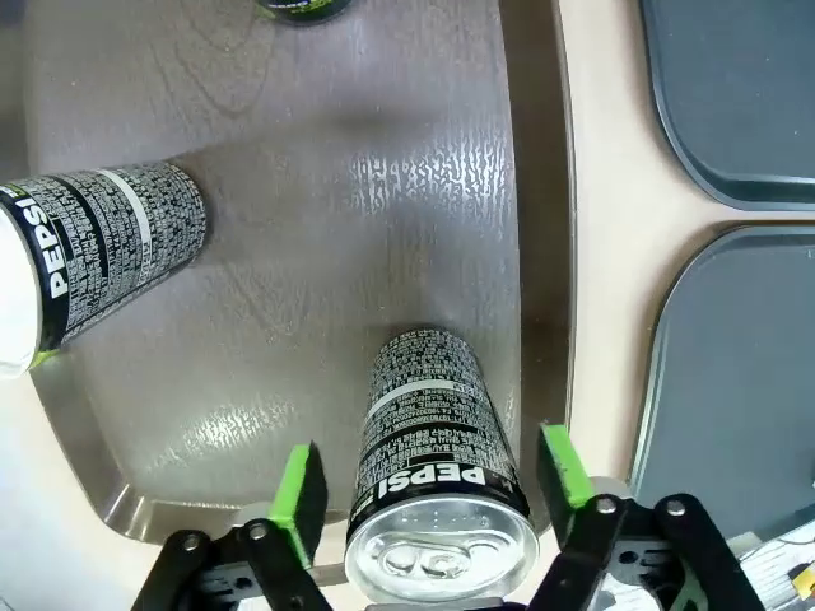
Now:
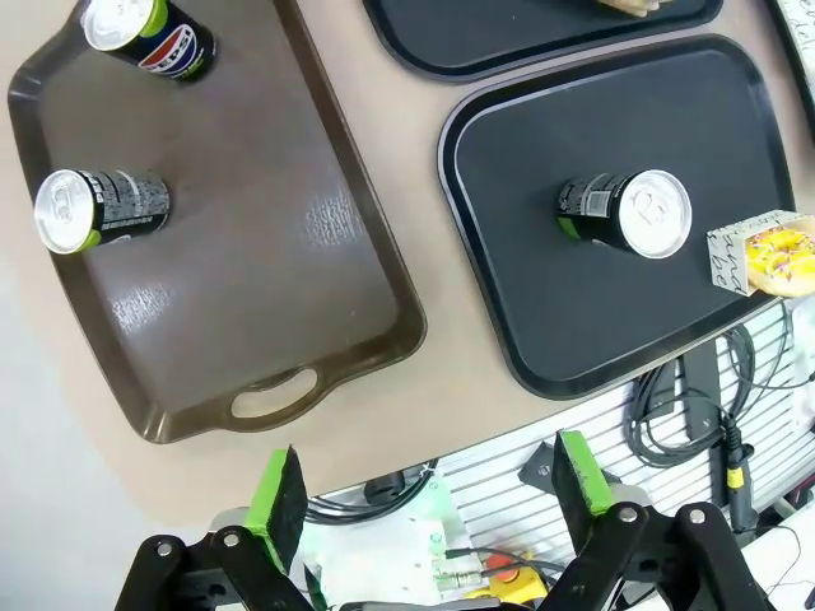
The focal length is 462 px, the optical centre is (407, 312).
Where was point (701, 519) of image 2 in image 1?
on the gripper
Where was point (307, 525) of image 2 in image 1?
hidden
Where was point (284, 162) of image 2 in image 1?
[429, 231]
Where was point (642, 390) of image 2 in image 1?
hidden
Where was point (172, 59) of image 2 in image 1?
out of view
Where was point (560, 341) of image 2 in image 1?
hidden
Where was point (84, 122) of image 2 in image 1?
[92, 38]
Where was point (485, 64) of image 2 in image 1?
[752, 189]
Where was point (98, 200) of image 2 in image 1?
[55, 290]
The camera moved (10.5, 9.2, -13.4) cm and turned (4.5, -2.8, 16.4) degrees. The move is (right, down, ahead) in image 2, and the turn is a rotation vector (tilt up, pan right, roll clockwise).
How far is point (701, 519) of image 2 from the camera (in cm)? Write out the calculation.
In image 1: it moves with the camera, so can't triangulate
Estimated depth ≈ 8.3 cm
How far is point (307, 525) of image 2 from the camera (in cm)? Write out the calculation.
In image 1: hidden, so can't triangulate
Estimated depth ≈ 59.3 cm
